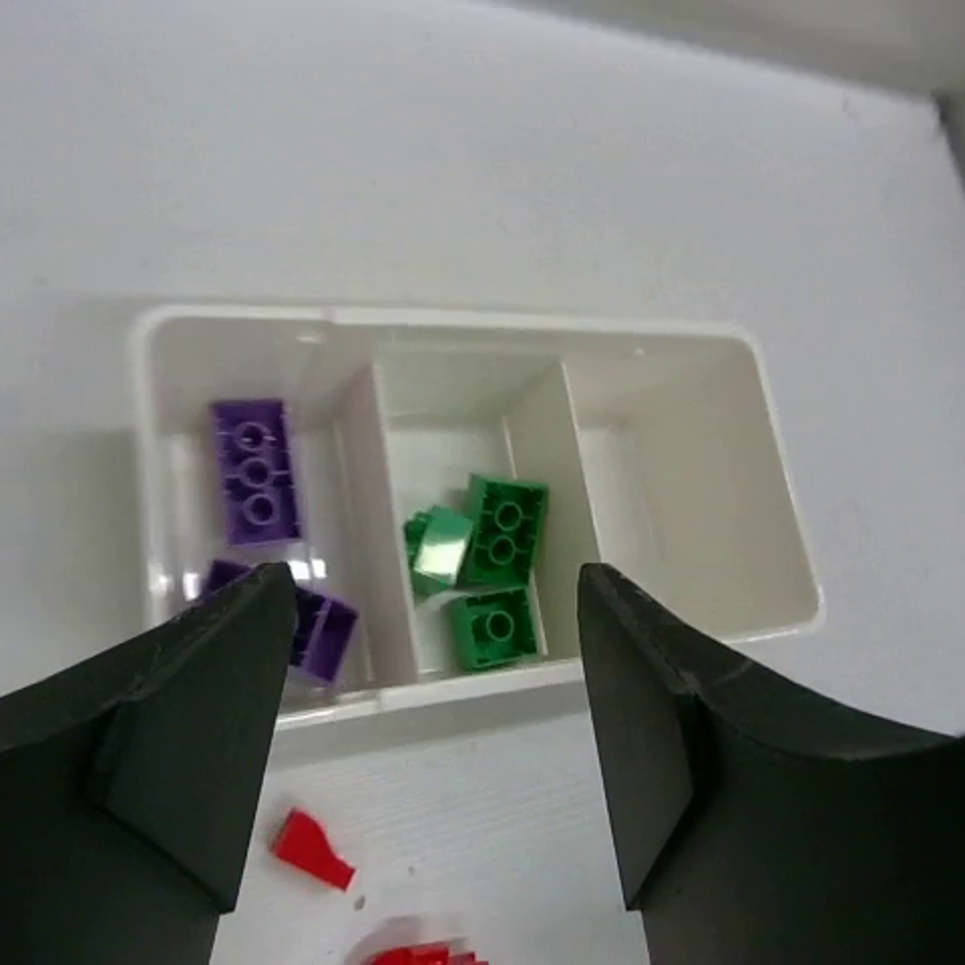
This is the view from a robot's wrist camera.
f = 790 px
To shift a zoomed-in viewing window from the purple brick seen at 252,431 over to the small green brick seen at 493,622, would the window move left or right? right
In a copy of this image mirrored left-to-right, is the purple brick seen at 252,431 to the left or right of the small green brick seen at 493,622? right
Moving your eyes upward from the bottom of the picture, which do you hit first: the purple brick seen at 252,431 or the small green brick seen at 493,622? the small green brick
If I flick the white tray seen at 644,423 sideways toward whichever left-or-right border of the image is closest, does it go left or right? right
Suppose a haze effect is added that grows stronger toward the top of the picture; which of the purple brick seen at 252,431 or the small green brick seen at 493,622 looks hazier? the purple brick
